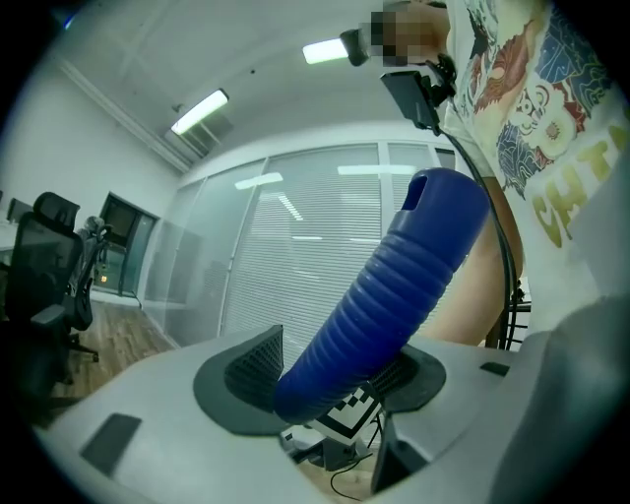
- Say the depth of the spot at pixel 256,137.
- It's roughly 175.4 cm from the lens.
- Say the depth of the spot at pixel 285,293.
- It's roughly 100.1 cm from the lens.
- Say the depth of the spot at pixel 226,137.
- It's roughly 215.2 cm from the lens.
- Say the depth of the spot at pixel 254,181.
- It's roughly 144.5 cm from the lens.
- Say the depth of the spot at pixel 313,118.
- It's roughly 151.9 cm from the lens.
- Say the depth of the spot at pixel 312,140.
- It's roughly 137.4 cm from the lens.
